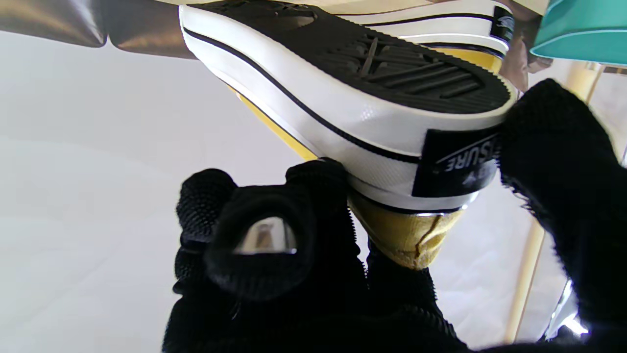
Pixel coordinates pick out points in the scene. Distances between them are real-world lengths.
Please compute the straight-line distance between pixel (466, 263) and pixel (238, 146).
Straight line: 0.657 meters.

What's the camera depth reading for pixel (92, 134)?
About 0.298 meters.

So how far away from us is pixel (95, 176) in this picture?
It's about 0.309 meters away.

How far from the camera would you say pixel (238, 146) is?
Depth: 0.375 meters.

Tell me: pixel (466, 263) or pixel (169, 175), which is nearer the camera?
That would be pixel (169, 175).

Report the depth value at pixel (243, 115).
Pixel (243, 115) sits about 0.369 meters away.

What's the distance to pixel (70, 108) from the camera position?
Around 0.284 meters.

